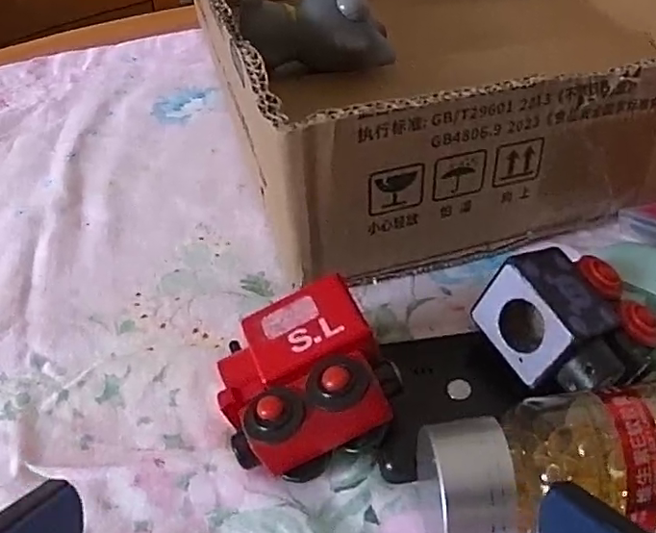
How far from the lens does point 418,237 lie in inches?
10.40

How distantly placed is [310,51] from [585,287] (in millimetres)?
179

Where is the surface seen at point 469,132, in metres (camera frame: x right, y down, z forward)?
(0.048, -0.045, 0.236)

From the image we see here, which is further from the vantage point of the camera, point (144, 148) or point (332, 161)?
point (144, 148)

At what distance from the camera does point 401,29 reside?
1.291ft

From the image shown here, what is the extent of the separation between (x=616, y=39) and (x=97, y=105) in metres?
0.297

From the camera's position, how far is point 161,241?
0.296m

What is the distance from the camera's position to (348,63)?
334mm

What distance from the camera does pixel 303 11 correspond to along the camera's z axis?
32.7 centimetres

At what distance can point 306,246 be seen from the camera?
0.818 ft

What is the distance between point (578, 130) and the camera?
25.2 cm

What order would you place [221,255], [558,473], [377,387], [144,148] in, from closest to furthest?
[558,473]
[377,387]
[221,255]
[144,148]

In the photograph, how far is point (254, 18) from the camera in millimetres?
323

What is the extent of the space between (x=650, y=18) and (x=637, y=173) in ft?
0.515

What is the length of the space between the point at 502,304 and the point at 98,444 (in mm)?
139

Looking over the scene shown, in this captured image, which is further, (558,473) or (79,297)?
(79,297)

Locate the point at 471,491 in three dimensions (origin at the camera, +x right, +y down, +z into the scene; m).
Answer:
(0.036, 0.055, 0.168)

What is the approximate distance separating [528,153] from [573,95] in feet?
0.089

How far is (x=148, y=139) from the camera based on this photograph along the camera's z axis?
0.349m

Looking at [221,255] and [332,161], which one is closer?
[332,161]

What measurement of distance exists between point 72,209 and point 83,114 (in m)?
0.082

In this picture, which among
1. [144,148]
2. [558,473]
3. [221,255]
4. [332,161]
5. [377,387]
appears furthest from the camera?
[144,148]

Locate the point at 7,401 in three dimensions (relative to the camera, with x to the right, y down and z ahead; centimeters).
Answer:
(-11.5, 4.7, 23.5)
